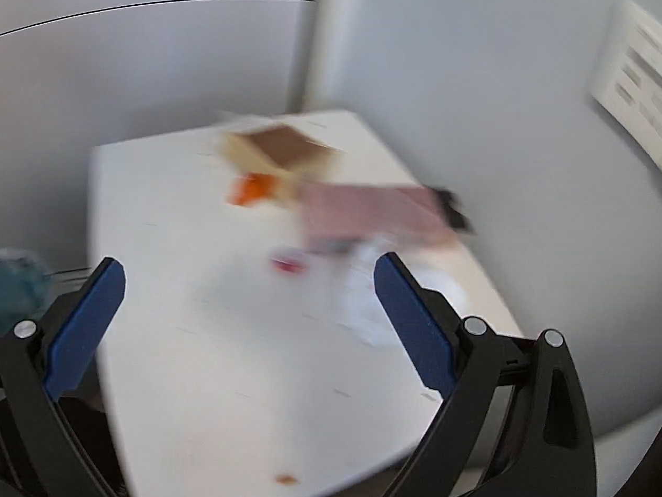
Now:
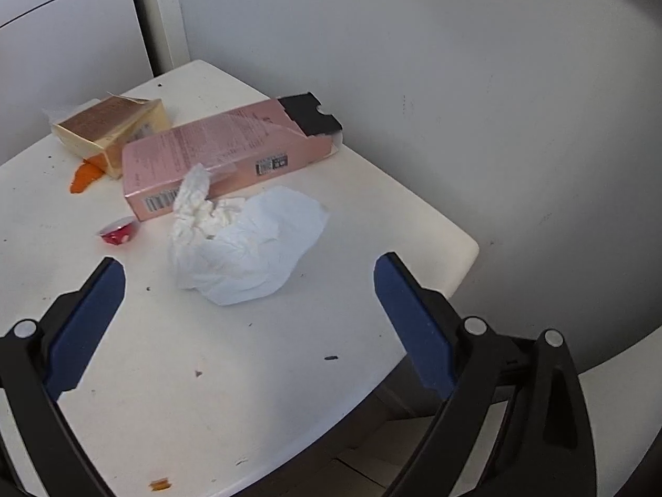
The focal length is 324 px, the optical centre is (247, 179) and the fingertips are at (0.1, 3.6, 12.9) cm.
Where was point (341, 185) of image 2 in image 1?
[455, 270]
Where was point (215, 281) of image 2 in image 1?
[370, 326]
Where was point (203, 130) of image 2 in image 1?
[387, 201]
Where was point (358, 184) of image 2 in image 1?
[465, 275]
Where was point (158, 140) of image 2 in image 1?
[348, 193]
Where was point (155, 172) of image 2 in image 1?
[343, 222]
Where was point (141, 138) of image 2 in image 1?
[317, 179]
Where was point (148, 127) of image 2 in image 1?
[324, 170]
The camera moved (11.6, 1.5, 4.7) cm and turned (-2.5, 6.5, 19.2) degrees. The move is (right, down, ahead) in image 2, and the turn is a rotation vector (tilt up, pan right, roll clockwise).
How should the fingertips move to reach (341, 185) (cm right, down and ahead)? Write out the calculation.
Same point in image 1: (455, 270)
Lens distortion: too large to triangulate
Depth by eye: about 26.9 cm
Right of the camera: about 8.1 cm
Down from the camera: about 0.5 cm
Offset = (right, down, depth) - fingertips = (8.1, 0.5, 26.9) - (0.1, 3.6, 12.9) = (8.0, -3.1, 14.0) cm
Between the fingers? no
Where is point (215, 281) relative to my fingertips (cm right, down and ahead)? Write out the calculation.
Same point in image 1: (370, 326)
Lens distortion: too large to triangulate
Depth by eye: about 21.2 cm
Right of the camera: about -2.1 cm
Down from the camera: about 6.9 cm
Offset = (right, down, depth) - fingertips = (-2.1, 6.9, 21.2) - (0.1, 3.6, 12.9) = (-2.2, 3.3, 8.3) cm
Between the fingers? no
